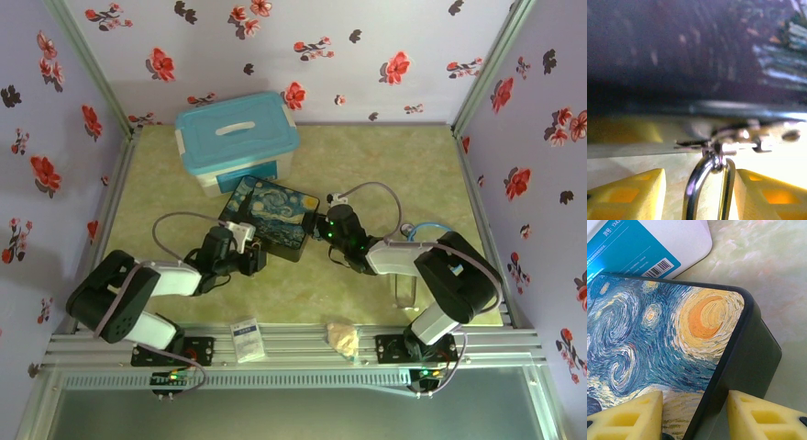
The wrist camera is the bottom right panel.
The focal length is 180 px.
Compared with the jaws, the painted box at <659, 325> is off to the left.
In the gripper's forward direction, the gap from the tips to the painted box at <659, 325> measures 2 in.
